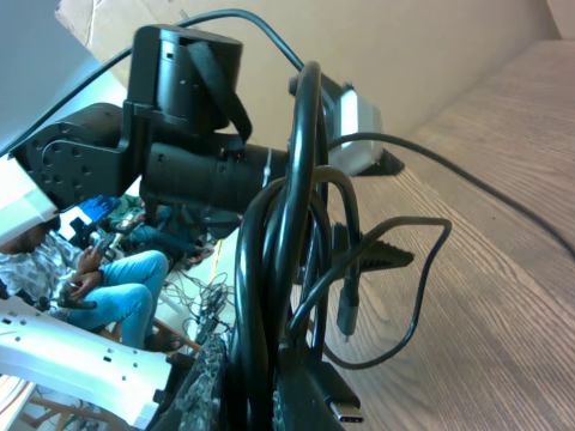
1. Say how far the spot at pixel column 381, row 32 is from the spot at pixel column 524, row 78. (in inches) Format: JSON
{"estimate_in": 11.3}
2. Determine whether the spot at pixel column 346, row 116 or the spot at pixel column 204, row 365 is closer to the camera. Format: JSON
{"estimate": "spot at pixel column 204, row 365"}
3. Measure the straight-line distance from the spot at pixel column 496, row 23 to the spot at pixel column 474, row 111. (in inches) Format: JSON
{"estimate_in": 8.7}
